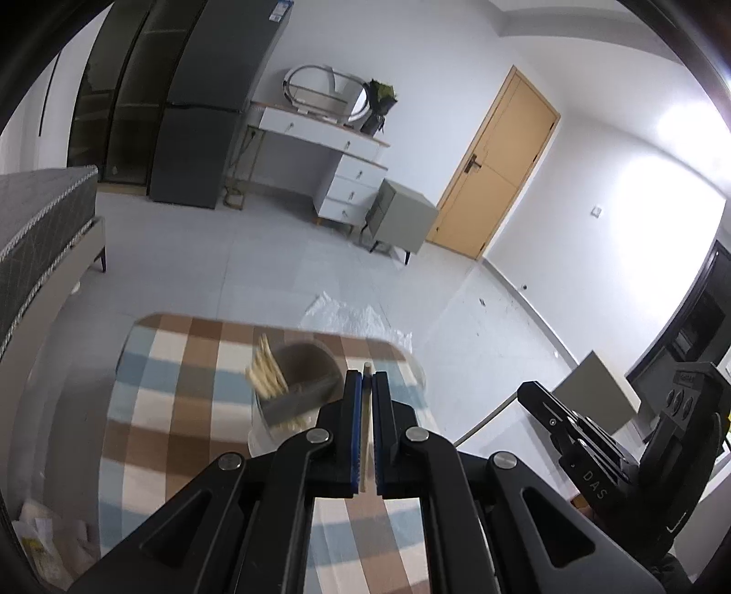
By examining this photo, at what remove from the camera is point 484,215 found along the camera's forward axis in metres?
2.761

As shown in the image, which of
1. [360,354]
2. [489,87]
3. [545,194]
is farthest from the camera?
[545,194]

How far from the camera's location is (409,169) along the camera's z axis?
86.50 inches

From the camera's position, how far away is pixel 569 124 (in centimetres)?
198.0

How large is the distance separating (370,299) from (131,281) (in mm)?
1149

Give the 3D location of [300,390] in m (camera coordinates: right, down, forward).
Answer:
(-0.069, 0.086, 0.292)

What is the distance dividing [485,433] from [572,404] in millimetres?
526

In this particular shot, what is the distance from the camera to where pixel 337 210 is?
184.6cm

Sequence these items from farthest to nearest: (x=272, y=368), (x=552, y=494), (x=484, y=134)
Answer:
(x=484, y=134), (x=272, y=368), (x=552, y=494)

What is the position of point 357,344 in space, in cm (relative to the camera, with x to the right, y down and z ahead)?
(-1.7, 7.2, 61.1)

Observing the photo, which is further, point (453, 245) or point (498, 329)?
point (453, 245)

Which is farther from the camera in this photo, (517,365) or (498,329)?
(498,329)

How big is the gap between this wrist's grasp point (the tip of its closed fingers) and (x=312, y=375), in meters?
0.203

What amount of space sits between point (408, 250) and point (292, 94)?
56.52 inches

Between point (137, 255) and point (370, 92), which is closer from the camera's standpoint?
point (137, 255)

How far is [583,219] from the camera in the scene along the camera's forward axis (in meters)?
2.019

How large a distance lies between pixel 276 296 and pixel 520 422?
131.7 centimetres

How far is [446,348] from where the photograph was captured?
1.414 m

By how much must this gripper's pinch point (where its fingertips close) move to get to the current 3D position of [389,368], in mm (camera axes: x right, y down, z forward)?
(52, 87, 463)

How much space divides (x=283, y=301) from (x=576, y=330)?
248.6 cm

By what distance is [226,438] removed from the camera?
0.336 metres

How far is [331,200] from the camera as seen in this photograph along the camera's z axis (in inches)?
69.98

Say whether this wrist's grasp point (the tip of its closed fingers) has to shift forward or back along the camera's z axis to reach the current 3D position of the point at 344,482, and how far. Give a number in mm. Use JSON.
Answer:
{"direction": "back", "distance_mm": 69}

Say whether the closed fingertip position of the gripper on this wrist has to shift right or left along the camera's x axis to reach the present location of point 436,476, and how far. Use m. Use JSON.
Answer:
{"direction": "right", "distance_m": 0.017}

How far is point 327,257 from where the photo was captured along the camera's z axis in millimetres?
1633

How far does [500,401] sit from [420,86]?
2295mm

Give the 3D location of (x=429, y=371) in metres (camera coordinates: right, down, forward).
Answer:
(0.286, 0.263, 1.210)
